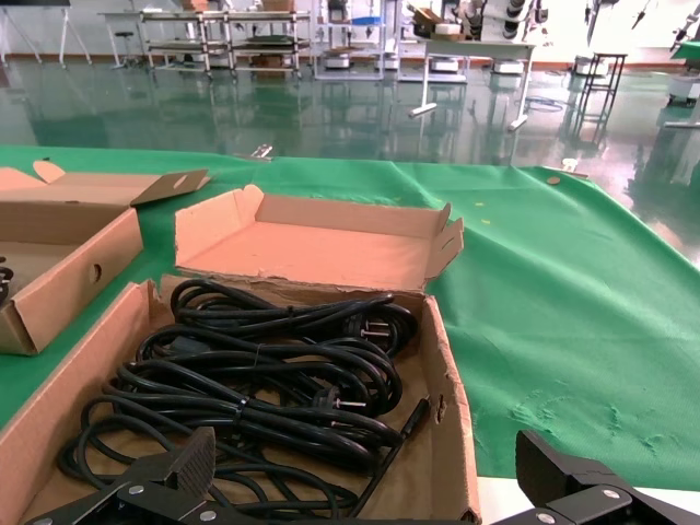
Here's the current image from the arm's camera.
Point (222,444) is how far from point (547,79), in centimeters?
464.2

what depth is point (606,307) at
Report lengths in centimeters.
38.2

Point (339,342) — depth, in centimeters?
30.0

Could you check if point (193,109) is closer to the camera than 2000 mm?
No

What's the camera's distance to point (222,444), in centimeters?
25.6

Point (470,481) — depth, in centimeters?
19.3

